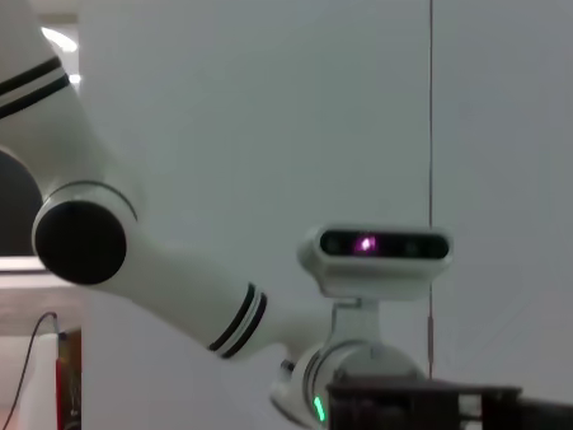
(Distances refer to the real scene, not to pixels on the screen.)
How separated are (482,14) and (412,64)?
8.5 centimetres

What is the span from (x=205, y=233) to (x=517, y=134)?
33.3 cm

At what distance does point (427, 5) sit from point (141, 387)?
482 millimetres

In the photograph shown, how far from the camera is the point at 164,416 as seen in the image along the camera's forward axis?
798 mm

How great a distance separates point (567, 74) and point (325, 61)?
245 millimetres

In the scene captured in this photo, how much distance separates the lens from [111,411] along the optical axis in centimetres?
79.7

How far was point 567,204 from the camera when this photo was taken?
784 millimetres

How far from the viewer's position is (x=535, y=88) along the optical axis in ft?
2.541

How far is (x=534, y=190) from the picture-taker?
78.2cm

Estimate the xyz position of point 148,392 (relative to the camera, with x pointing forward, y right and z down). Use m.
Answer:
(0.796, -0.141, 0.180)

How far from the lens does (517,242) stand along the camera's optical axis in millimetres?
786

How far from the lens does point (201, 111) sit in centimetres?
77.7

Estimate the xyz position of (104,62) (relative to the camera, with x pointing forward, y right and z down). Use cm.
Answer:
(77.2, -18.1, -15.2)

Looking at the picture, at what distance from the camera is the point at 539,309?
0.792 metres

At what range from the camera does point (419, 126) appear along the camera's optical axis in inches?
30.61

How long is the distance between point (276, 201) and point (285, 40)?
163 mm

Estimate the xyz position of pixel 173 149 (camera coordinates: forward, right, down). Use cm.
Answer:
(77.9, -11.4, -6.6)

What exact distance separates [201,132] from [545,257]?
0.374m
